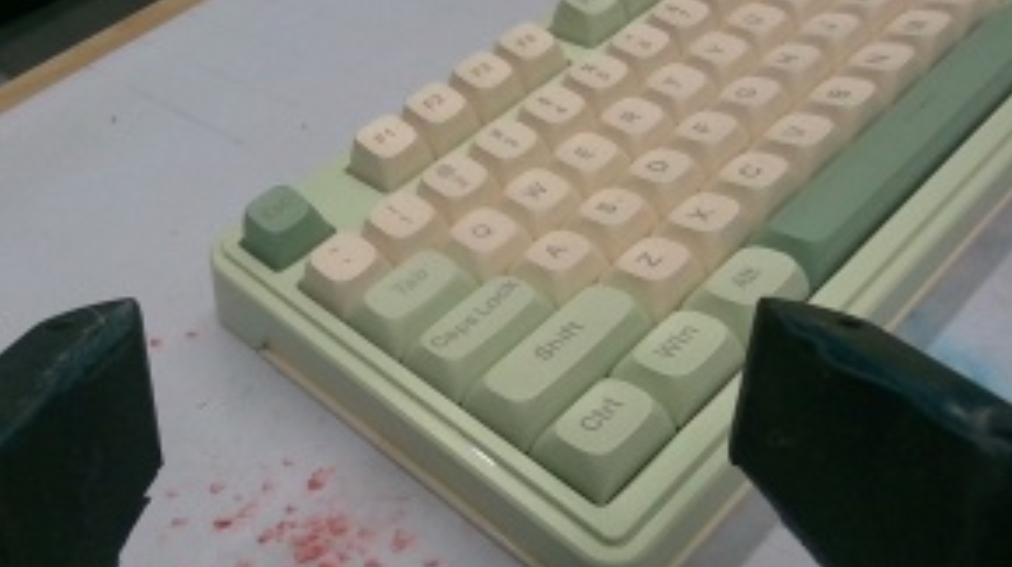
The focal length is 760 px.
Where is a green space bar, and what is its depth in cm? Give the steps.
Pixel: (824, 222)
Edges: (895, 110), (944, 160)
Span in pixels = sqrt((944 - 895)**2 + (160 - 110)**2) = 70 px
True span ~ 1.6 cm
Depth = focal length * true span / span in pixels = 760 * 1.6 / 70 = 17.4 cm
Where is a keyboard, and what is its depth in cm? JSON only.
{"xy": [730, 138], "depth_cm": 18.8}
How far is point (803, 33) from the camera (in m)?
0.209
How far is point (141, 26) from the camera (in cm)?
47.3
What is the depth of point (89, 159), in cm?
32.7
